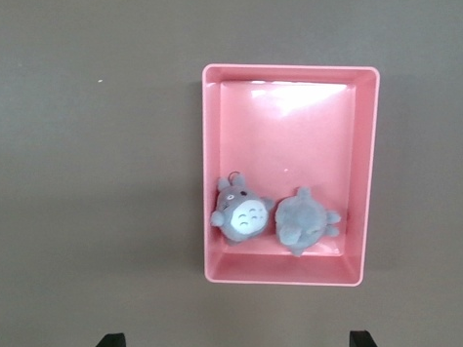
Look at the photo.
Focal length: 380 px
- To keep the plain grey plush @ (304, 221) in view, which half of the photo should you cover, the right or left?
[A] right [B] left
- B
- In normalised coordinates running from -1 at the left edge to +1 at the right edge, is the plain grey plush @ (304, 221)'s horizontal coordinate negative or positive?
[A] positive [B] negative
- A
